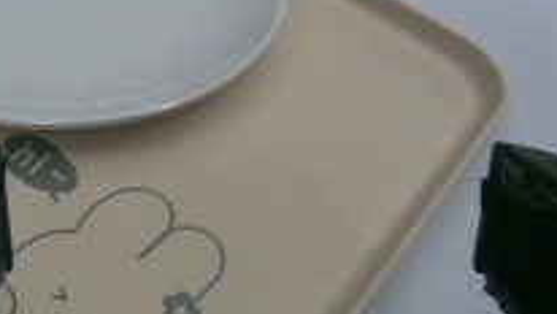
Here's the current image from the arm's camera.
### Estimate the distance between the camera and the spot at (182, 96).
0.223 meters

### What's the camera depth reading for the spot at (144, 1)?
0.269 meters

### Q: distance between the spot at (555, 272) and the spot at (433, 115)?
0.188 meters

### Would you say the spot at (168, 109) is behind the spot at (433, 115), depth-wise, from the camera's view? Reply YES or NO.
NO

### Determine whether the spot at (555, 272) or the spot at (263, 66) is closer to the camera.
the spot at (555, 272)

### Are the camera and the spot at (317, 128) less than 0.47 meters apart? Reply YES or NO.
YES

